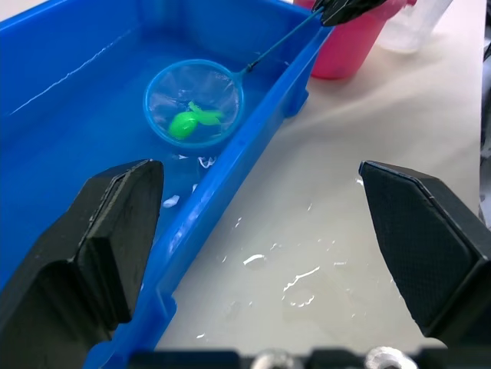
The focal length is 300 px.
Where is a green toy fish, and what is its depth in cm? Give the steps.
Pixel: (182, 126)
Edges: (169, 127), (211, 110)
Size in the image = sqrt((211 - 169)^2 + (127 - 110)^2) = 45 px
Real size: about 3.7 cm
Depth = focal length * real size / size in the image = 300 * 3.7 / 45 = 24.7 cm
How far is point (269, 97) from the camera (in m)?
0.201
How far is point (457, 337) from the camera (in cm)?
6.1
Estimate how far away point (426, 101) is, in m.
0.352
